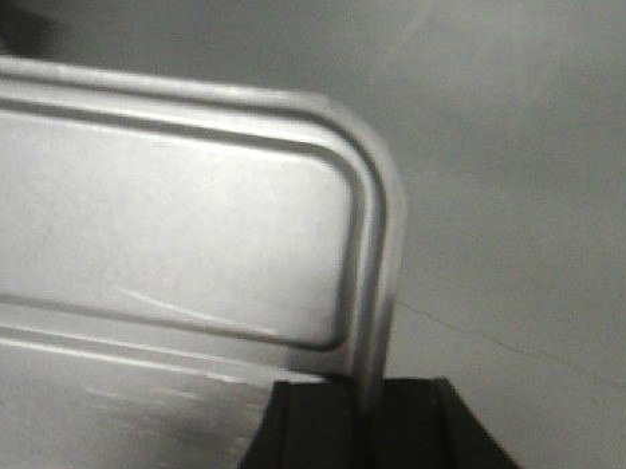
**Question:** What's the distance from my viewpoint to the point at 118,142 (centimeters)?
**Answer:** 12.5 cm

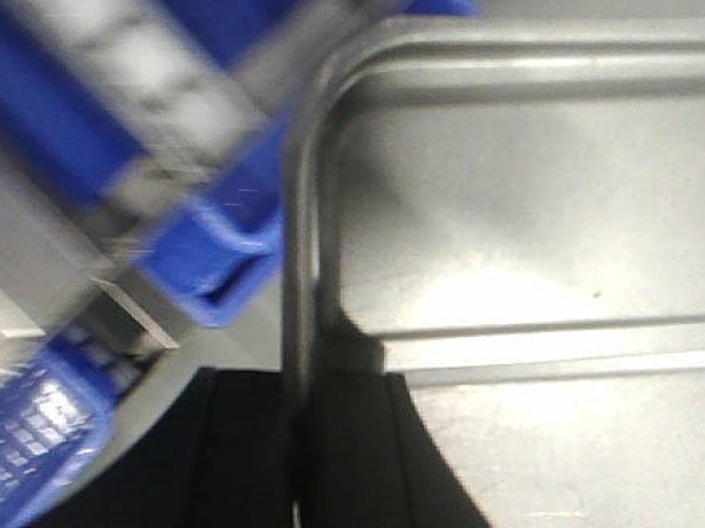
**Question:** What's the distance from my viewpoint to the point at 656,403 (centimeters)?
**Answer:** 15.8 cm

